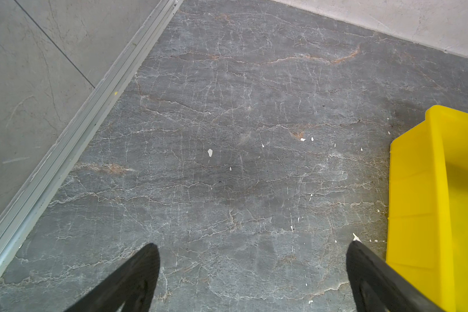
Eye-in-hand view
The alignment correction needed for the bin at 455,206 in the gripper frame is 27 cm right and 9 cm down.
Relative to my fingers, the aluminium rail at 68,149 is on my left.
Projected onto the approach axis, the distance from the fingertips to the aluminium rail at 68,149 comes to 17 cm.
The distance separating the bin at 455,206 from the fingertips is 31 cm.
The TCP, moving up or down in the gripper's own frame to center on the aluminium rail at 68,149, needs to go 3 cm down.
